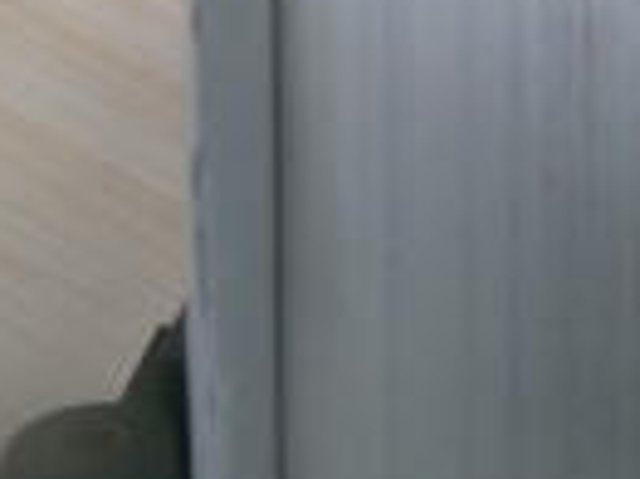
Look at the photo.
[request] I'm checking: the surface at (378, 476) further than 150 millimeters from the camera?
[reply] Nope.
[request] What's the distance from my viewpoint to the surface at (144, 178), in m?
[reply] 0.294 meters.
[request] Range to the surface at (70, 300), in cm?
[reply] 29.9 centimeters.
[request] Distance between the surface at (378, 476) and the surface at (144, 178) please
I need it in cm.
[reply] 23.9 centimeters.
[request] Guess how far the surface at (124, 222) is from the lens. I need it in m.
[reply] 0.295 meters.
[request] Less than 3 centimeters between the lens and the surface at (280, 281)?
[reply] Nope.
